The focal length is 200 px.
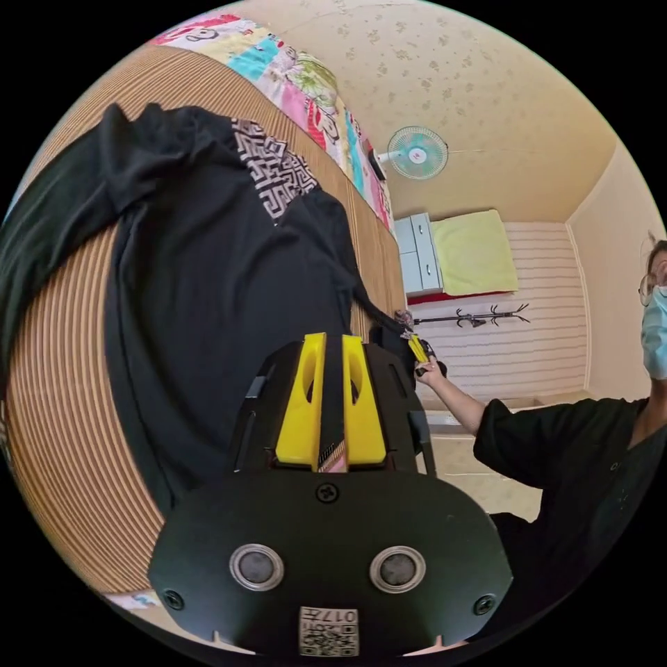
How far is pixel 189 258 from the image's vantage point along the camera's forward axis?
0.193m

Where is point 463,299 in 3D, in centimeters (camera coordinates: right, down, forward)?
(169.9, -55.2, 229.1)

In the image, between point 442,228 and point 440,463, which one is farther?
point 442,228

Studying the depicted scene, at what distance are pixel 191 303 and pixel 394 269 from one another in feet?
3.717

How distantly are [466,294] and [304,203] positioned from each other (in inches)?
95.57

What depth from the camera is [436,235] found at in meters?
2.155

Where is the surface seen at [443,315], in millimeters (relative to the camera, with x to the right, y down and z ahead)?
(1458, -342, 2438)

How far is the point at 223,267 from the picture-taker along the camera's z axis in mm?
237

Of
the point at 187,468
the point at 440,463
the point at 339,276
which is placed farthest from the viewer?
the point at 440,463

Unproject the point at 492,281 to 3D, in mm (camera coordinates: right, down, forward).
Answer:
(1915, -736, 1903)

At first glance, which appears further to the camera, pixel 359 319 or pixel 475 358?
pixel 475 358

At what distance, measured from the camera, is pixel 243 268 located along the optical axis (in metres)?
0.267

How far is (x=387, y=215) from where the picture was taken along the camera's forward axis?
1174 mm

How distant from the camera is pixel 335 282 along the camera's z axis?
0.475m

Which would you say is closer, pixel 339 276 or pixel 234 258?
pixel 234 258

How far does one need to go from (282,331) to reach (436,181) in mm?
2339

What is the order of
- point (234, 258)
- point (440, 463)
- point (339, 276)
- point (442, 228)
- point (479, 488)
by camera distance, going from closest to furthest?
1. point (234, 258)
2. point (339, 276)
3. point (479, 488)
4. point (440, 463)
5. point (442, 228)

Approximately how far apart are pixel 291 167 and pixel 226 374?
0.458 metres

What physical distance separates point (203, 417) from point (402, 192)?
8.162 feet

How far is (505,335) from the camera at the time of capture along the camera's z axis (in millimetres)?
2111

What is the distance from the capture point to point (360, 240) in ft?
2.301

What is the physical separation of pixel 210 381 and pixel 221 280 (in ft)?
0.447

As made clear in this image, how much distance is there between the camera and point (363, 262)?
70.3 centimetres
